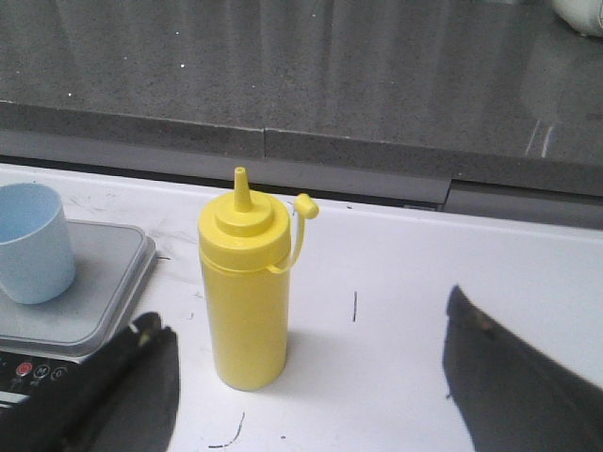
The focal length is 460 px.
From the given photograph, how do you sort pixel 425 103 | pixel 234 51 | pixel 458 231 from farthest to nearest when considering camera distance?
pixel 234 51 > pixel 425 103 > pixel 458 231

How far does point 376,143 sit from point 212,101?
8.35 inches

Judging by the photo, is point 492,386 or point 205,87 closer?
point 492,386

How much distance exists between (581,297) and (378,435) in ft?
0.893

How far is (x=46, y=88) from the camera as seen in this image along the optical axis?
0.583 meters

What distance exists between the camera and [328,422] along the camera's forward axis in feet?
1.210

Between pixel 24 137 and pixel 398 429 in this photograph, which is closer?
pixel 398 429

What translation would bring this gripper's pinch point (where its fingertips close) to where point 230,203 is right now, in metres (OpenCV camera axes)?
(-0.047, -0.039, 0.183)

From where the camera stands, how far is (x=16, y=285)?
37.9 cm

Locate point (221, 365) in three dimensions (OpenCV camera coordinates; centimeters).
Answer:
(-6.1, 12.1, 37.4)

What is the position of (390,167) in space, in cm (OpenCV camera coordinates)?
(10.7, -5.6, 53.8)

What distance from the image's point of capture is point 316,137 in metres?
0.527

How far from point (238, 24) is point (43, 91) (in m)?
0.356

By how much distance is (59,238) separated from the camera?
1.249ft

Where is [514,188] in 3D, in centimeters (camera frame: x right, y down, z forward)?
(25.5, -3.1, 55.0)

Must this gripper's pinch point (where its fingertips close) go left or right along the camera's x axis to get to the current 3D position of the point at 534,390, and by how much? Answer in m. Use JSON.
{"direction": "right", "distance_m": 0.035}

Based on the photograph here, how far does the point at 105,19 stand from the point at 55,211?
534 millimetres

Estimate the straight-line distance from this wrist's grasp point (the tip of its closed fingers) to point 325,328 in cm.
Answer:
33.1

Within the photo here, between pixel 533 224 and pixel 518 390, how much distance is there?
547 mm

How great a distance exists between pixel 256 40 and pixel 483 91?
36.0 centimetres

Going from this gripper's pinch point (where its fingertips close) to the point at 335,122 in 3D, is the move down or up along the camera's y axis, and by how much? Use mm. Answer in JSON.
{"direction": "up", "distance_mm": 141}

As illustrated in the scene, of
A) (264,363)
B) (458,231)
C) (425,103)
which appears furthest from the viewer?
(425,103)

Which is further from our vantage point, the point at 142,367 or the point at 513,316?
the point at 513,316

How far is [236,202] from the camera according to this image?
294mm

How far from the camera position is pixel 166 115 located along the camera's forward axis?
546 millimetres

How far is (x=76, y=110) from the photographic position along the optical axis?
546 mm

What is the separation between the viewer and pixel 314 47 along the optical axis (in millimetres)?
739
